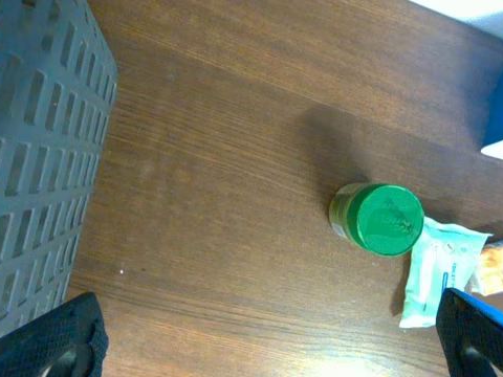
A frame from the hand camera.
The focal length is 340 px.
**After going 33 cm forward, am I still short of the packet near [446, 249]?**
no

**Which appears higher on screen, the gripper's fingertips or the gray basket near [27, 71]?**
the gray basket near [27, 71]

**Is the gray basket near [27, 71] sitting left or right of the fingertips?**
left

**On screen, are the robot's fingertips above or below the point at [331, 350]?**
above

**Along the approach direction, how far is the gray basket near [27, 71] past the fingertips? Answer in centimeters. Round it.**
10 cm

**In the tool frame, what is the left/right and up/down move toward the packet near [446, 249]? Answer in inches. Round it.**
8 in to the right; 6 in down

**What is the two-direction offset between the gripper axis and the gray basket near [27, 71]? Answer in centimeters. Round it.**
12 cm to the left; 5 cm up

